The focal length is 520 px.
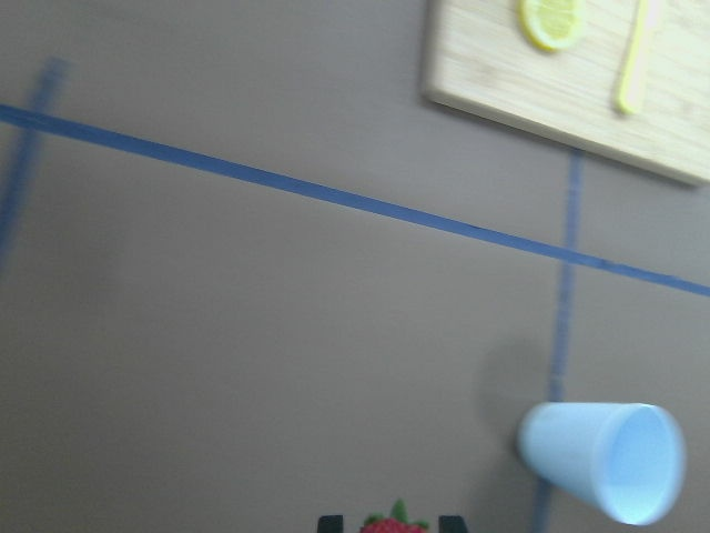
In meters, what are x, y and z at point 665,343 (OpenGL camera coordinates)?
(0.268, -0.064, -0.445)

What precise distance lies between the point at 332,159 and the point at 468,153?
11.1 cm

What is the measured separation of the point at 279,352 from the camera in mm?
316

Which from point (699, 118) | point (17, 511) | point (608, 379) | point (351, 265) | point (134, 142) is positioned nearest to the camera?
point (17, 511)

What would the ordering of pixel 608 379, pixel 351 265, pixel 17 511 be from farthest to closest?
pixel 608 379 > pixel 351 265 > pixel 17 511

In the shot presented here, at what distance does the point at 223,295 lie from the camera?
307mm

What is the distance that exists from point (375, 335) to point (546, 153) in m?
0.212

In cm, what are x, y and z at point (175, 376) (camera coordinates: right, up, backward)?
(-10.1, -6.1, -29.1)

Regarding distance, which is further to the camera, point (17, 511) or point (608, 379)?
point (608, 379)

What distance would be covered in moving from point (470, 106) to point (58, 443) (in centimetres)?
34.7

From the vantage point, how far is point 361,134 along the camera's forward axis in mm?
356

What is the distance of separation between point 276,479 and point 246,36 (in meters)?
0.277

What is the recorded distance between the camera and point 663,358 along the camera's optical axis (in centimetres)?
44.3

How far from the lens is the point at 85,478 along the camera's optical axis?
0.883 feet

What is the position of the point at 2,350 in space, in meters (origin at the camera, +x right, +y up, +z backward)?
(-0.179, -0.041, -0.261)

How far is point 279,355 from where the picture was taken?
0.316 meters

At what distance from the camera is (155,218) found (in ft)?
0.975

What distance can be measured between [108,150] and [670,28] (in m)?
0.493

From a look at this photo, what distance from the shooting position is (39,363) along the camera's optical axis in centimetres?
26.7

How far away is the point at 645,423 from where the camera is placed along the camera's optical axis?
14.12 inches

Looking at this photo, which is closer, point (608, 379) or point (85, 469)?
point (85, 469)

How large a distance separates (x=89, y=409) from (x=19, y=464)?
0.040 m

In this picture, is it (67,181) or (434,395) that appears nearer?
(67,181)
